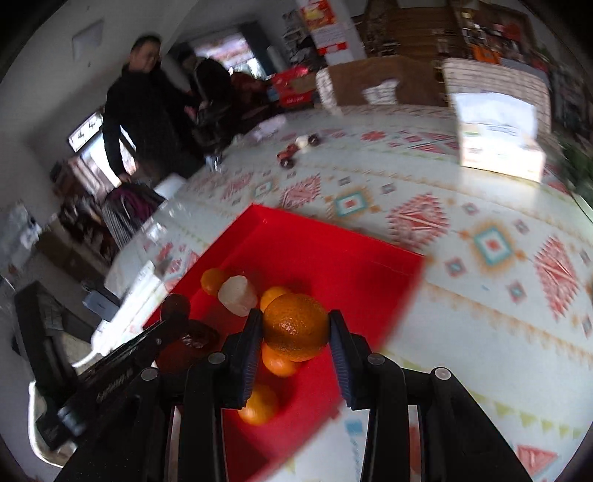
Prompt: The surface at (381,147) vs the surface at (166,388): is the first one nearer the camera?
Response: No

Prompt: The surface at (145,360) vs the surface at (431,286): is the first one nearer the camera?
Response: Yes

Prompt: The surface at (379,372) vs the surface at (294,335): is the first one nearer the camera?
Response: Yes

